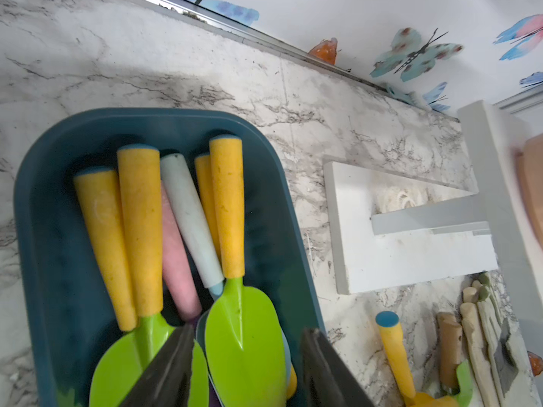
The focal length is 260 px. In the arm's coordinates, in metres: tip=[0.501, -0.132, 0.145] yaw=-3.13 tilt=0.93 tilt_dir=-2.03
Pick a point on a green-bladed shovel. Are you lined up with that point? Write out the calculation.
Green-bladed shovel: at (243, 353)
Where the gripper would land if lowered straight down: (163, 314)
Offset right in the picture ≈ 0.058 m
Offset up in the picture ≈ -0.027 m
Picture right, in the arm's axes = (cos(yaw), sin(yaw)) = (cos(-3.13), sin(-3.13)) = (-1.000, -0.012)
Picture up, in the arm's axes = (-sin(yaw), cos(yaw)) = (0.012, -1.000)
Move = offset right × picture right + offset up × picture up = 0.058 × (-1.000, -0.012) + (-0.027) × (0.012, -1.000) = (-0.058, 0.026) m
Goal = tip + move = (0.501, -0.132) + (-0.058, 0.026) = (0.443, -0.106) m
Distance to move = √((-0.058)² + 0.026²) = 0.064 m
Lined up (within 0.02 m)? 0.064 ≥ 0.02, so no
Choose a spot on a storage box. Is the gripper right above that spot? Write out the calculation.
Storage box: at (37, 207)
Where the gripper would land if lowered straight down: (163, 314)
Offset right in the picture ≈ -0.080 m
Offset up in the picture ≈ 0.053 m
Picture right, in the arm's axes = (cos(yaw), sin(yaw)) = (cos(-3.13), sin(-3.13)) = (-1.000, -0.012)
Picture up, in the arm's axes = (-sin(yaw), cos(yaw)) = (0.012, -1.000)
Move = offset right × picture right + offset up × picture up = -0.080 × (-1.000, -0.012) + 0.053 × (0.012, -1.000) = (0.081, -0.052) m
Goal = tip + move = (0.501, -0.132) + (0.081, -0.052) = (0.582, -0.184) m
Distance to move = √(0.081² + (-0.052)²) = 0.096 m
Lined up (within 0.02 m)? 0.096 ≥ 0.02, so no
